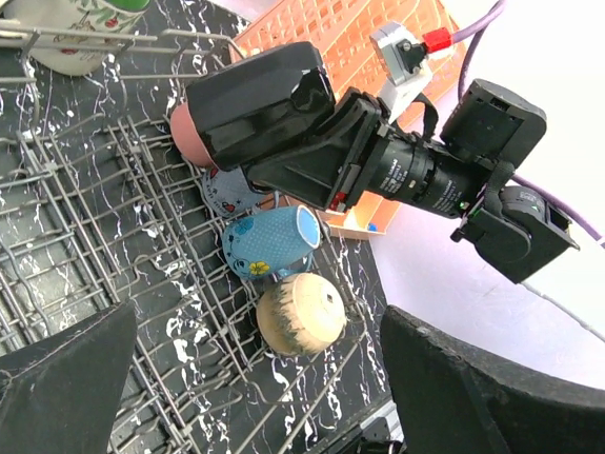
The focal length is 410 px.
Query: Should a rope on the green-lined mug at (113, 16) be pulled rightwards to centre it in the frame?
[1] yes [2] no
Result: 1
Query: If the photo were rotated 360 degrees, which side would the green-lined mug at (113, 16) end up on, right or left?
[1] right [2] left
Result: 2
Query: Which side, right or left, should the arm veer to deliberately nudge the dish rack at (44, 239)?
[1] right [2] left
Result: 2
